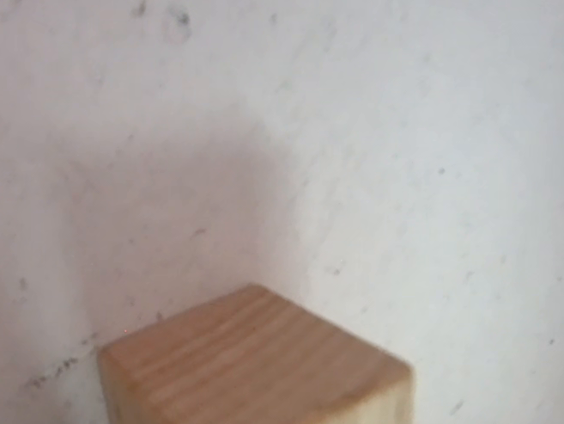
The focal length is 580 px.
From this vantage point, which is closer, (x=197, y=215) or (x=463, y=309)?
(x=197, y=215)

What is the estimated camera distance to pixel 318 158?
0.303 feet

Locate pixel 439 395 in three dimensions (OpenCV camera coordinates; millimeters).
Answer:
(30, 35, 129)

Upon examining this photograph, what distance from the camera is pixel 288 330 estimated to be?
0.256 ft

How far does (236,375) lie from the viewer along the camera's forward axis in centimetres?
7.0

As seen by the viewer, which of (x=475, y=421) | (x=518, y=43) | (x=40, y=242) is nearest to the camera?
(x=40, y=242)

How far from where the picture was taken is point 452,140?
0.360ft

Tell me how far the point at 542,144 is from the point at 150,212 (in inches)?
3.12

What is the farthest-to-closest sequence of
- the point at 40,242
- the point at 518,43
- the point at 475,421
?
the point at 475,421 → the point at 518,43 → the point at 40,242

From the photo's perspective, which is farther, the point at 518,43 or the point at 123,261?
the point at 518,43

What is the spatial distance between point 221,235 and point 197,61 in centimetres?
2.2

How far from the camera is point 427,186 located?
0.109 m

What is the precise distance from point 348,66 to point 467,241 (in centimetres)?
4.4

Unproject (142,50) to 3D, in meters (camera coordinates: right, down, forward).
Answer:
(-0.017, -0.018, 0.071)

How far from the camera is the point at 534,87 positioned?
0.120m

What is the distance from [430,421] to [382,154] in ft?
0.194

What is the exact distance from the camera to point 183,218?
8.0cm

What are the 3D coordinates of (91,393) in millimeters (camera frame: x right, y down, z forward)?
(-27, 24, 77)

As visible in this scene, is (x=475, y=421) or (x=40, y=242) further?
(x=475, y=421)

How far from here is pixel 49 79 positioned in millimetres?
64

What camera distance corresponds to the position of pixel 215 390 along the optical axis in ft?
0.223

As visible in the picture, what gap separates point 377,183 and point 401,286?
0.020 meters
